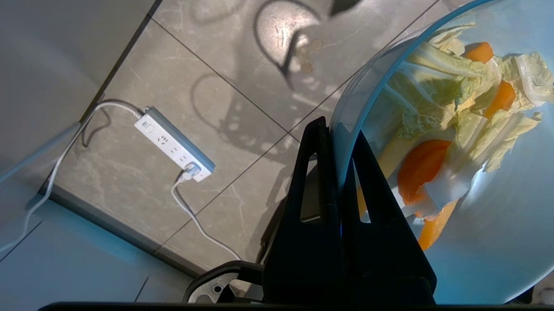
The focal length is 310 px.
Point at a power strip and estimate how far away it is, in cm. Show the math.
Position in the image: (153, 124)
Endpoints: (143, 116), (208, 175)
Span in pixels = √((208 − 143)² + (175 − 116)²) = 88 px
Real span ≈ 20.7 cm
Depth = focal length × real span ÷ span in pixels = 310 × 20.7 ÷ 88 = 72.9 cm
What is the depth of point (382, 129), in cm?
12.2
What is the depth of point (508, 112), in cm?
12.1
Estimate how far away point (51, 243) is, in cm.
83.3
